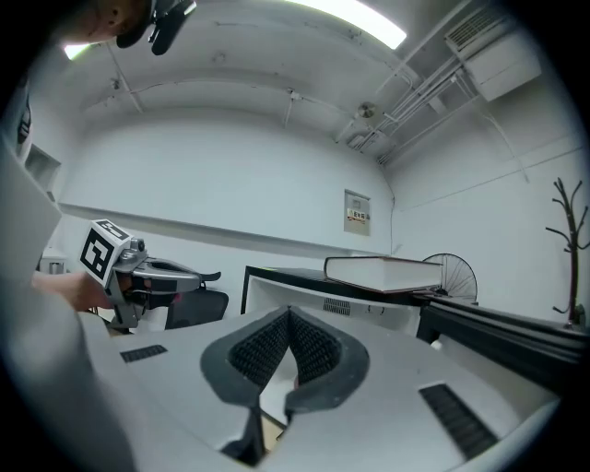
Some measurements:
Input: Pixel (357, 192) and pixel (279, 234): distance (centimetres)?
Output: 121.8
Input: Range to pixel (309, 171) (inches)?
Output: 62.0
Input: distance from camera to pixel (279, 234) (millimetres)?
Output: 1367
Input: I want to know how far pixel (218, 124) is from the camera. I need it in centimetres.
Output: 129.4
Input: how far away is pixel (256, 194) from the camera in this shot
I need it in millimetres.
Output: 1346
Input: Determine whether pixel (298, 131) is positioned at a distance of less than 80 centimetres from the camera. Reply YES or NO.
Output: NO
